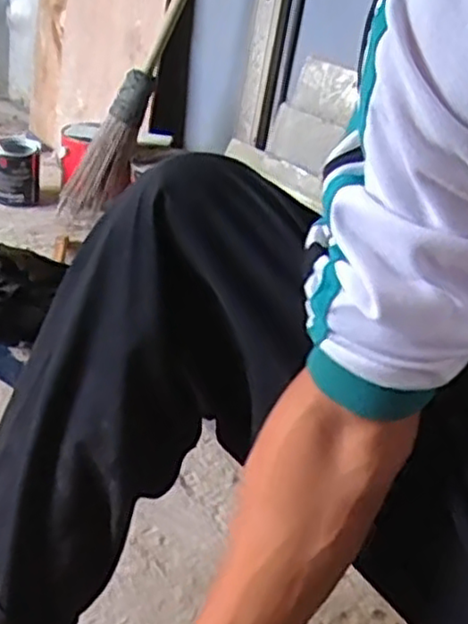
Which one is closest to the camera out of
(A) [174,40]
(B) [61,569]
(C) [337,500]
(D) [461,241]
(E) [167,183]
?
(D) [461,241]

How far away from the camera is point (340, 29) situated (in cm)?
134.6

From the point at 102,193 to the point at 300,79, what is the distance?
1.527 feet

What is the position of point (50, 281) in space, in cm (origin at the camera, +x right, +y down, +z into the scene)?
(-29.1, -4.9, 111.2)

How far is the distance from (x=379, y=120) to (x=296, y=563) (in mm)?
265

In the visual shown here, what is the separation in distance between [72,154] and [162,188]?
113.6cm

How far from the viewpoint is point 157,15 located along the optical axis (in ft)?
5.143

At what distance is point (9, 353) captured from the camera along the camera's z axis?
108.1 cm

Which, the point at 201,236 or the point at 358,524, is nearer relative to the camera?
the point at 358,524

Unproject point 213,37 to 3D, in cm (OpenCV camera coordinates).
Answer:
(-4.2, -58.5, 148.4)

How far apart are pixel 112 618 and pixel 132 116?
0.982m

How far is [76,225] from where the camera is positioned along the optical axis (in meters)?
1.465

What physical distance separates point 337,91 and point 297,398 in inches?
39.99

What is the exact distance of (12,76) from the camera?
7.590ft

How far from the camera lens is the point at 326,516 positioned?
437mm

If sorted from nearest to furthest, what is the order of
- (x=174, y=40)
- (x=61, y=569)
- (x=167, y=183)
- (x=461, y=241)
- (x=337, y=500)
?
(x=461, y=241) → (x=337, y=500) → (x=167, y=183) → (x=61, y=569) → (x=174, y=40)

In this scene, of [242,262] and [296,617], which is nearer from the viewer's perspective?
[296,617]

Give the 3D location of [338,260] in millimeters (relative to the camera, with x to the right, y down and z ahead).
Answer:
(52, -26, 361)

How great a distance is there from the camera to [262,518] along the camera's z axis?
445 millimetres

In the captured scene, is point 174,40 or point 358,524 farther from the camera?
point 174,40

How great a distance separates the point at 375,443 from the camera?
42.1 centimetres

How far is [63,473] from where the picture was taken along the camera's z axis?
551 mm

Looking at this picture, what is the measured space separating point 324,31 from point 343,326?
111.8 cm
